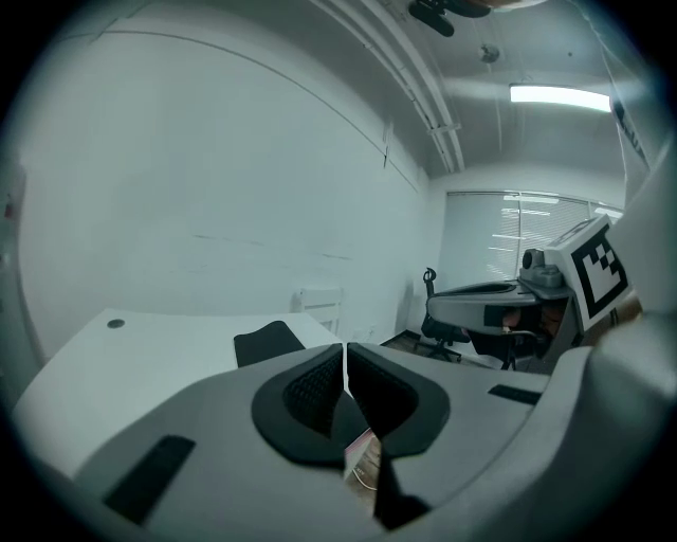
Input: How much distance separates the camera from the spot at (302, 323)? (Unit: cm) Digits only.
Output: 69.3
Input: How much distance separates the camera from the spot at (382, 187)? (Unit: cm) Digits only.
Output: 141.3
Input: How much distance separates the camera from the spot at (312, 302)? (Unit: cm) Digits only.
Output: 98.9
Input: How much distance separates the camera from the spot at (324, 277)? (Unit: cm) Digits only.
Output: 108.8
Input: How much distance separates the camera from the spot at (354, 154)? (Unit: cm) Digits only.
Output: 111.3
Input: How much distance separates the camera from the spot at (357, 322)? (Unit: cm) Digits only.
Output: 141.5
